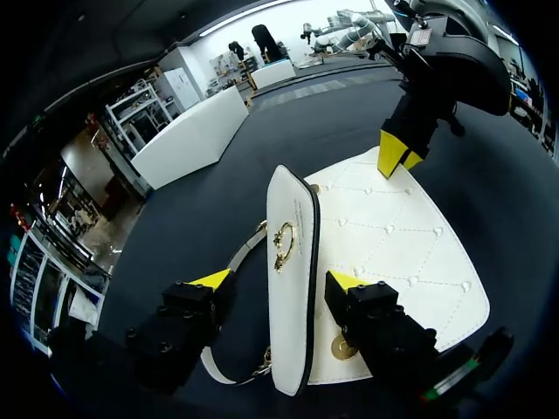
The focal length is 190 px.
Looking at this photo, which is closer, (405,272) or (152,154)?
(405,272)

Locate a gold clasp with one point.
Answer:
(284, 245)

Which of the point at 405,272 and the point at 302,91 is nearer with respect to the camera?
the point at 405,272

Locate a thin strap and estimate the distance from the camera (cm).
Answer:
[245, 253], 23.0 cm

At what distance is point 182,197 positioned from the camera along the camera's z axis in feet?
1.362

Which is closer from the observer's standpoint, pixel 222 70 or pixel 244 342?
pixel 244 342

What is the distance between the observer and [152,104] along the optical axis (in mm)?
3049

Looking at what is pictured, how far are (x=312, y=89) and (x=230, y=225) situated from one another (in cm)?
73.2

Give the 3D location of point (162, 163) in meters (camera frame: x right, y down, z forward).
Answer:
(-0.352, -0.135, 0.470)

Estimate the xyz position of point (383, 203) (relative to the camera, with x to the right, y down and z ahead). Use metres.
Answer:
(0.090, -0.004, 0.143)

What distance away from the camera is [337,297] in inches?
3.41

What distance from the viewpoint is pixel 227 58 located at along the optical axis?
157.35 inches

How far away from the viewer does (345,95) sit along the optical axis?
509 millimetres

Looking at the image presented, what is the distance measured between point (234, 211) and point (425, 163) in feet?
1.044

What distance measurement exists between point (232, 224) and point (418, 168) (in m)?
0.299

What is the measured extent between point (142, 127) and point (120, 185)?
131.1 cm

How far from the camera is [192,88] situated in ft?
13.862

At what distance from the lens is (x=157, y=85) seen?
3304 mm

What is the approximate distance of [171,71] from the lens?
3357 mm
